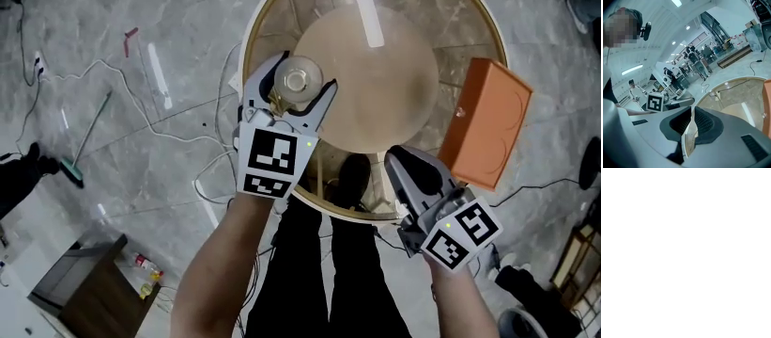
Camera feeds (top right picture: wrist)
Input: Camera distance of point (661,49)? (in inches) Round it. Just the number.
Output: 100
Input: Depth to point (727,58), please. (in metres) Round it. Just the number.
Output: 1.48
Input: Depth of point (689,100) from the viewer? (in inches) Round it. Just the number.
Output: 8
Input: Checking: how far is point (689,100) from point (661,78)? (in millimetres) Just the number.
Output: 4073
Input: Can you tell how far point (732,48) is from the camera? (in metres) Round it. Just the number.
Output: 1.60
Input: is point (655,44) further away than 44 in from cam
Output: yes
